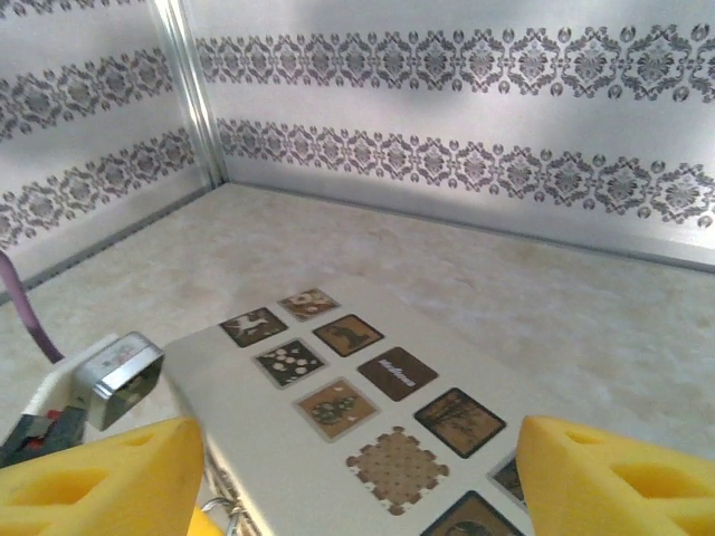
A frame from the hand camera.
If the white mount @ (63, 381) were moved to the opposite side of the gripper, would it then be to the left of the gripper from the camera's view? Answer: no
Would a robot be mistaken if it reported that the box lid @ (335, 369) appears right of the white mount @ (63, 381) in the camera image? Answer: no
